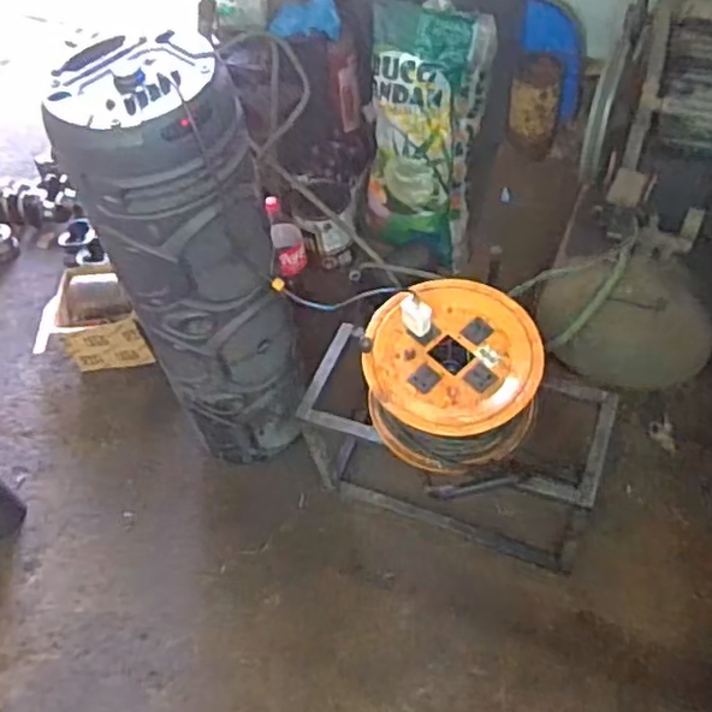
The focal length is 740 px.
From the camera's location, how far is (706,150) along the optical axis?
1.196 metres

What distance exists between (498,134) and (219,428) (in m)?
1.134

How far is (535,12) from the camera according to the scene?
203.3 cm

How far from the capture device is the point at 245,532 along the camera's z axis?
61.85 inches

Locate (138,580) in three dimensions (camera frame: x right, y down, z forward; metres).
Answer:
(-0.450, 0.464, 1.542)

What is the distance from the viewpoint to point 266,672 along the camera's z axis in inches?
55.92

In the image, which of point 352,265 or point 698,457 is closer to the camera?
point 698,457

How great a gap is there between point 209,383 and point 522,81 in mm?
1195

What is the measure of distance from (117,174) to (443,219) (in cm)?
96.7

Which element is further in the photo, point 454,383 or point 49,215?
point 49,215

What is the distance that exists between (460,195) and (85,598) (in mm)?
1234

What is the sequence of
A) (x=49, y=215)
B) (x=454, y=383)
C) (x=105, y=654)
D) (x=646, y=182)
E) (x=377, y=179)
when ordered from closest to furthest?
1. (x=454, y=383)
2. (x=646, y=182)
3. (x=105, y=654)
4. (x=377, y=179)
5. (x=49, y=215)

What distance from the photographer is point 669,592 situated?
1410mm

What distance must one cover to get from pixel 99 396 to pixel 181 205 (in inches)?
34.02

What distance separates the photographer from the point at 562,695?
1.363 metres

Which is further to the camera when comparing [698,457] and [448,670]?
[698,457]

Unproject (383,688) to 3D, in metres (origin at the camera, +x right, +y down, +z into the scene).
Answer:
(0.050, 0.614, 1.380)

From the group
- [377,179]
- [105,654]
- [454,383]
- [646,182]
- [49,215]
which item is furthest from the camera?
[49,215]

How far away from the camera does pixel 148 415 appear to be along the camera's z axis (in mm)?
1735

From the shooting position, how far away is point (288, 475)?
161.2 cm

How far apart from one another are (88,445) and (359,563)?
69.8cm

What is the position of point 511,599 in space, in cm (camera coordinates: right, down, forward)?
(29.8, 46.6, 142.4)

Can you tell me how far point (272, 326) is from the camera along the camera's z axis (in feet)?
4.511
